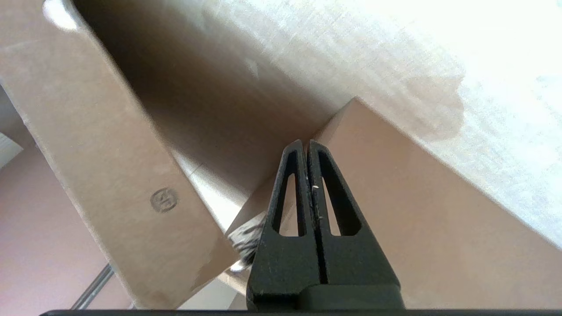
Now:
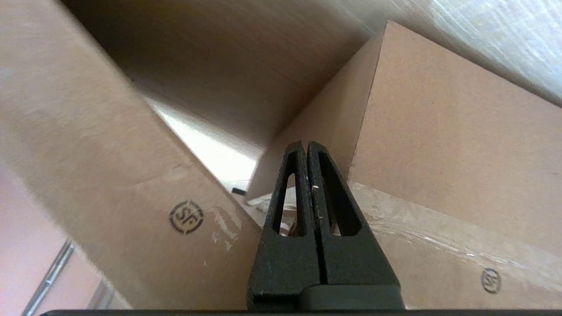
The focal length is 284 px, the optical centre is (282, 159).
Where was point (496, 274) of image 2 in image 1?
out of view
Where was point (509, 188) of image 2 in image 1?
out of view
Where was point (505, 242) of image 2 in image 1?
out of view
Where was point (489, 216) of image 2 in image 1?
out of view
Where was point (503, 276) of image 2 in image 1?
out of view
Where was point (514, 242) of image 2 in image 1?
out of view
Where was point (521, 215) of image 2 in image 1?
out of view
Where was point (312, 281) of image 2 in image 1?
on the gripper
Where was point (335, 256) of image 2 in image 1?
on the gripper
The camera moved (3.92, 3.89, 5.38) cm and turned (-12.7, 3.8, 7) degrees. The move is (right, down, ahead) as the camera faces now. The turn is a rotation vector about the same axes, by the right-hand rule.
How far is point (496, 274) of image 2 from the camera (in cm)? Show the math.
Same point in image 1: out of view, so can't triangulate
Depth by eye: about 13.4 cm
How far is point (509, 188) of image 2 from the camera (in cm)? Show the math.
Same point in image 1: out of view, so can't triangulate
Depth by eye: about 15.3 cm
